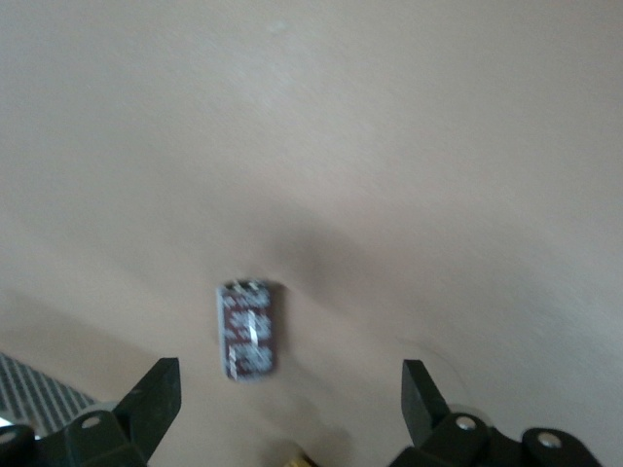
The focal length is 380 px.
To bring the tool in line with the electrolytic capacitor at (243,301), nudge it left.
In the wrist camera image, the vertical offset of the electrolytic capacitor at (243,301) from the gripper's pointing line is 3 centimetres up.
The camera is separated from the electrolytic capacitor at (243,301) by 19 centimetres.
